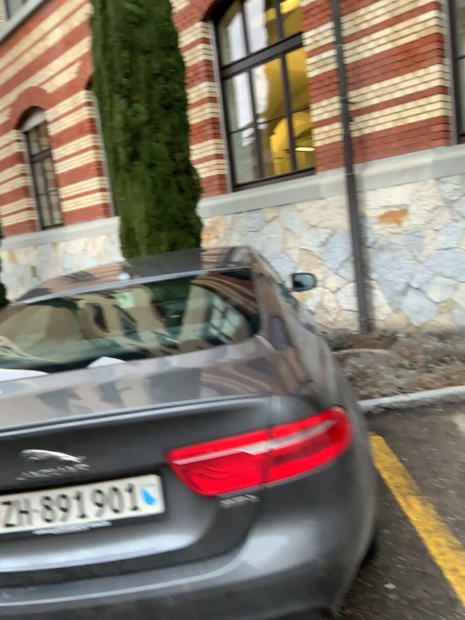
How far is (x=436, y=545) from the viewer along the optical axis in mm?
2186

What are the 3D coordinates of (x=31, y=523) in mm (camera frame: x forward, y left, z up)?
(1407, 545, -599)

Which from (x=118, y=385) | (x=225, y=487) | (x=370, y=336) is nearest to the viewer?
(x=225, y=487)

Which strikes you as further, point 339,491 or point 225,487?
point 339,491

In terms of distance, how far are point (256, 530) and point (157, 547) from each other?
10.4 inches

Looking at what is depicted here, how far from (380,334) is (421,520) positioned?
249 cm

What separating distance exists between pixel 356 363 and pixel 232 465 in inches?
118

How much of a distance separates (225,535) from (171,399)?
38 centimetres

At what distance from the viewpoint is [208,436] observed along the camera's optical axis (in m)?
1.33

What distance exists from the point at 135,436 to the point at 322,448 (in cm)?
51

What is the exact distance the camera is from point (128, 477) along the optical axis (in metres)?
1.38

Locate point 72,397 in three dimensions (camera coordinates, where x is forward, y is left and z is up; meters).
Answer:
(1.39, 0.43, -0.25)

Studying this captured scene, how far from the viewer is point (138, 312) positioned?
2.08 meters

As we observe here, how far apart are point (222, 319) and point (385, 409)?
6.94 ft

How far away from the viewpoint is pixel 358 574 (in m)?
2.10

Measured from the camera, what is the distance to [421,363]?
4121 mm

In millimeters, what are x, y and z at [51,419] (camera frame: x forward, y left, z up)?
(1316, 460, -295)

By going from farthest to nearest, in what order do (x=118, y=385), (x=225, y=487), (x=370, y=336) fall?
1. (x=370, y=336)
2. (x=118, y=385)
3. (x=225, y=487)

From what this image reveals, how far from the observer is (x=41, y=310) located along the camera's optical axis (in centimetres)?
220

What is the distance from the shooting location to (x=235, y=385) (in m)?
1.49

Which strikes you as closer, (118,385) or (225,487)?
(225,487)

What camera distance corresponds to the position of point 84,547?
4.53 feet
